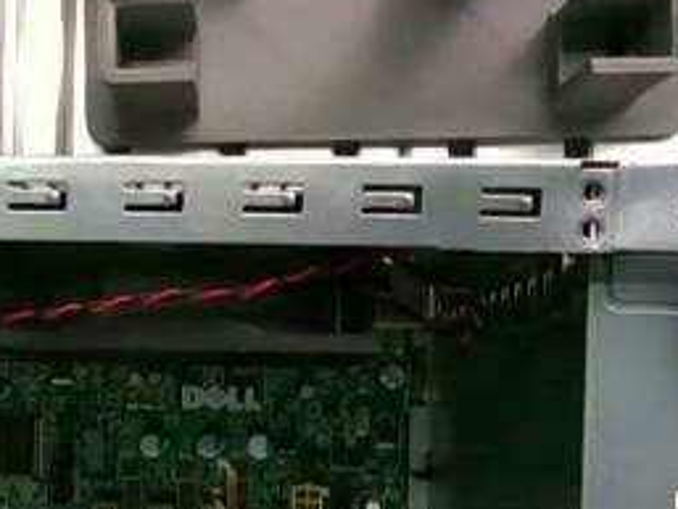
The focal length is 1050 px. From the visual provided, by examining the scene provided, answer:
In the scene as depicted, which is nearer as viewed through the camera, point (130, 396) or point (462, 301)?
point (462, 301)

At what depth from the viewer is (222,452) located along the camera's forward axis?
34.3cm

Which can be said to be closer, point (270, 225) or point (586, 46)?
point (270, 225)

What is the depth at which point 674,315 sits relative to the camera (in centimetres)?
21.9

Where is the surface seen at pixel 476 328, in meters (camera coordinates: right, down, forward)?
(0.037, 0.021, 0.304)

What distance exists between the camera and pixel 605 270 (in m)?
0.22

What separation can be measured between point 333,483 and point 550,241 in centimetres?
16.6

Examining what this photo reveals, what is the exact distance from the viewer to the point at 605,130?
38.3 centimetres

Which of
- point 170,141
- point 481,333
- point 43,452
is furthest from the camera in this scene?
point 170,141

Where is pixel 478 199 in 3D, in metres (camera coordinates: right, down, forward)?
(0.025, -0.009, 0.204)

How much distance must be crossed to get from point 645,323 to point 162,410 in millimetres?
176

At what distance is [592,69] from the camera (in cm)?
34.8

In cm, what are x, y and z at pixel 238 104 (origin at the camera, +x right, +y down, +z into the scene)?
(-3.5, -5.1, 36.9)

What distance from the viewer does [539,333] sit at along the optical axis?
0.25m

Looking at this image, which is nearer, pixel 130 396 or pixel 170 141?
pixel 130 396

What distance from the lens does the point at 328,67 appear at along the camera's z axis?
14.76 inches

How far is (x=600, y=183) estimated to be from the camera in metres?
0.21

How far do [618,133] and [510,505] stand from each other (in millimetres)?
166

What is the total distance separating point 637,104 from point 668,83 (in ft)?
0.04

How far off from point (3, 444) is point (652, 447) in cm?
21.1

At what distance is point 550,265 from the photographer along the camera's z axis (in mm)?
236

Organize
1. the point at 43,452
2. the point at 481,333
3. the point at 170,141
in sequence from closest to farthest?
the point at 481,333, the point at 43,452, the point at 170,141

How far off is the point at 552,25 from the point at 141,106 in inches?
5.51
